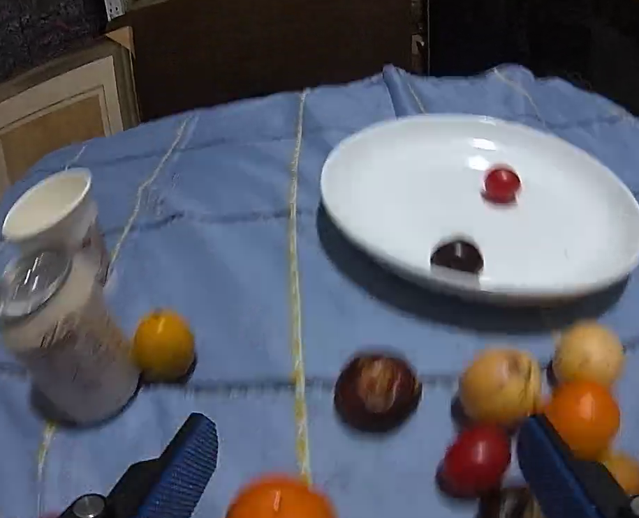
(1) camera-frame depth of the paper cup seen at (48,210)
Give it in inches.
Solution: 10.1
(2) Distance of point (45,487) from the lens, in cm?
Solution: 18.3
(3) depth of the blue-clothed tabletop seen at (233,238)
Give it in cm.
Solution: 33.4
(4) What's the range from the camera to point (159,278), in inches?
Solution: 12.1
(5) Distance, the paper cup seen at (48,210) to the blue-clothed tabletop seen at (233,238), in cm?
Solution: 14.6
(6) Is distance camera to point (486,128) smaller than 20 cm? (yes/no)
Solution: No
